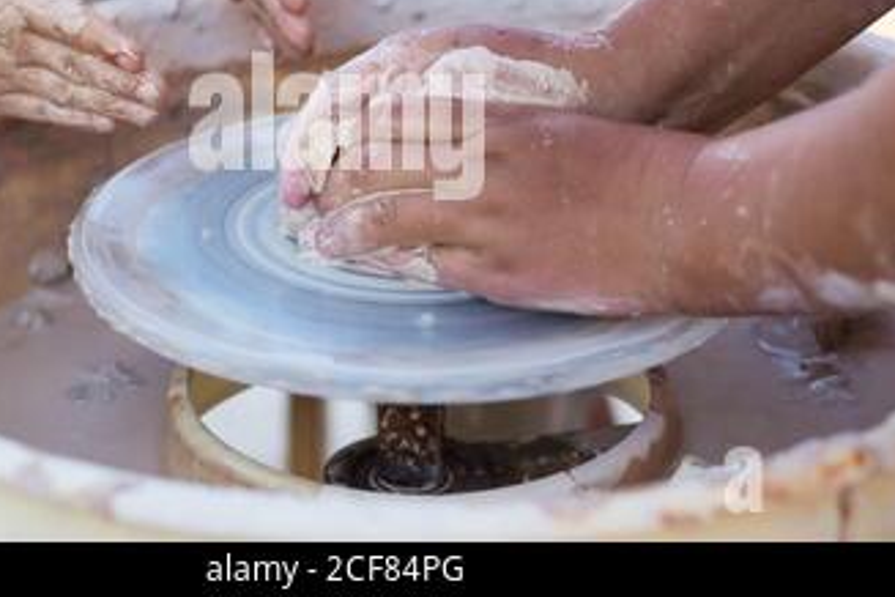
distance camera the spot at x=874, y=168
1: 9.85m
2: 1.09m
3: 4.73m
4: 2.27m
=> 2
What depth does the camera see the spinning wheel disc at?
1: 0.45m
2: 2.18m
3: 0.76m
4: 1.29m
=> 4
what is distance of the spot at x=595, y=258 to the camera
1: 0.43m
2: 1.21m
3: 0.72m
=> 2
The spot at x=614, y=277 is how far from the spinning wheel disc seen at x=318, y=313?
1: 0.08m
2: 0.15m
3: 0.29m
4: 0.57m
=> 2
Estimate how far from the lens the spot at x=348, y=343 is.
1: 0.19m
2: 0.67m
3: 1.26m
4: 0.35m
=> 3
